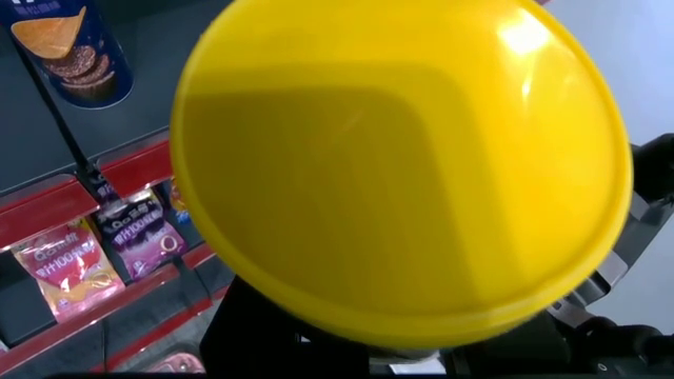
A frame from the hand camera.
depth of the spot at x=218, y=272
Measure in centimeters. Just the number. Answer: 104.4
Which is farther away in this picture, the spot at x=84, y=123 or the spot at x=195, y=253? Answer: spot at x=195, y=253
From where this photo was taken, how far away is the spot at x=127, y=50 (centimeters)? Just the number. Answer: 34.9
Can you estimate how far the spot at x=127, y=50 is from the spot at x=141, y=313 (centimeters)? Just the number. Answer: 84.9
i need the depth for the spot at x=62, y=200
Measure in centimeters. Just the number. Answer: 29.7
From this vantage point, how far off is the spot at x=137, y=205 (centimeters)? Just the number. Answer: 67.5
